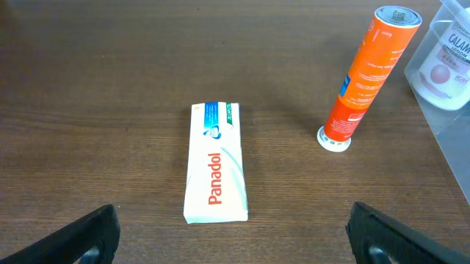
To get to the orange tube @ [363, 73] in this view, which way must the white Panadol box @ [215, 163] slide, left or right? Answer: Right
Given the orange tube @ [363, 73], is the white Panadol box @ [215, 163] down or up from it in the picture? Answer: Down
